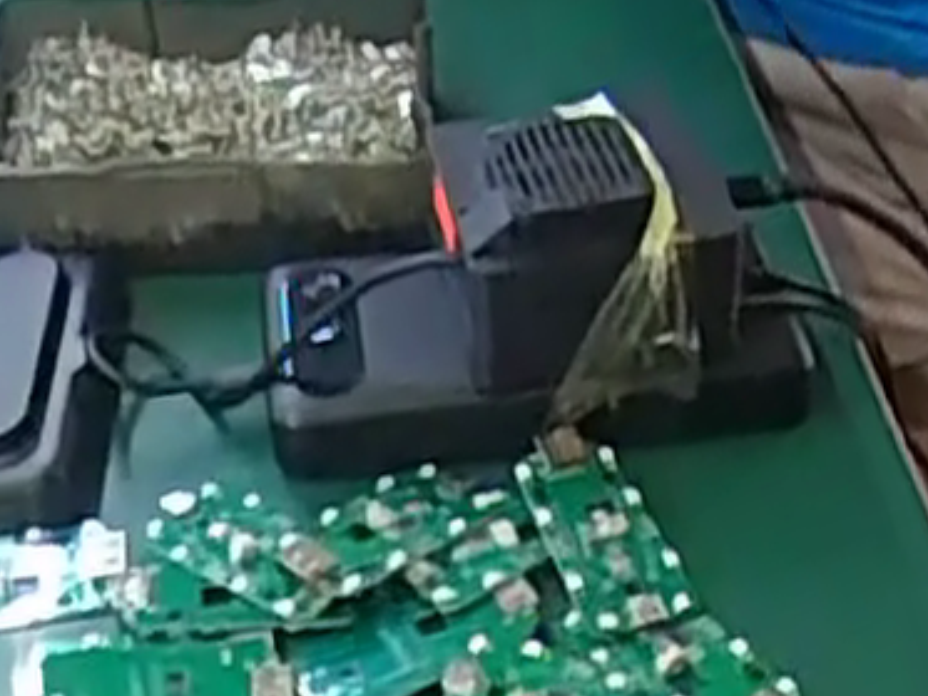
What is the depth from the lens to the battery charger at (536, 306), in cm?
50.3
